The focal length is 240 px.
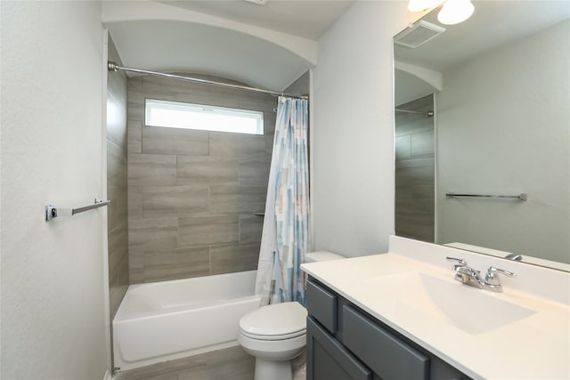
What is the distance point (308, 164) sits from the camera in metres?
2.20

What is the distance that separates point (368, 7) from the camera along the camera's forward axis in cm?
154

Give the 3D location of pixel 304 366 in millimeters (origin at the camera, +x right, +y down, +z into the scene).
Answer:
(132, 1220, 1690)

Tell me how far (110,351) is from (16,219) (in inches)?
55.3

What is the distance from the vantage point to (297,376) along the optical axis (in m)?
1.59

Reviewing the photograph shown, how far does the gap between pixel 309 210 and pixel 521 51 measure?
1.59 metres

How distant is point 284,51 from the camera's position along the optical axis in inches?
79.5

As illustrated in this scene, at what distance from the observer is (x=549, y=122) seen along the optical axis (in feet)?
2.72

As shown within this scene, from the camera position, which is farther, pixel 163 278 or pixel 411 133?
pixel 163 278

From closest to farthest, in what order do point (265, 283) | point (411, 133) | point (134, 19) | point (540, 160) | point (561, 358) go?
1. point (561, 358)
2. point (540, 160)
3. point (411, 133)
4. point (134, 19)
5. point (265, 283)

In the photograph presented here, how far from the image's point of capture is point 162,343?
172cm

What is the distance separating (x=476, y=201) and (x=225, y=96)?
2.37 meters

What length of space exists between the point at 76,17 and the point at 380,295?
5.71 ft

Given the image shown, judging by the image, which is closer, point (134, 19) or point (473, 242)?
point (473, 242)

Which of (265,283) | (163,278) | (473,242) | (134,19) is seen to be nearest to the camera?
(473,242)

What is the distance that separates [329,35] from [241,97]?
3.68ft

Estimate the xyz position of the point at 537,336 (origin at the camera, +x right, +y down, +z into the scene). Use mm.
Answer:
(609, 354, 589)

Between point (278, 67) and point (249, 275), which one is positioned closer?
point (278, 67)

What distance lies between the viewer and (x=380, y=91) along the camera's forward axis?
1471mm

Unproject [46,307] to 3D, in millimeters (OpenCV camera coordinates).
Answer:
(-800, 395, 821)

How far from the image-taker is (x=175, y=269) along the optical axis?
2.44m

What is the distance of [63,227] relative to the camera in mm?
978

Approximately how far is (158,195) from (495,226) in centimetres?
251
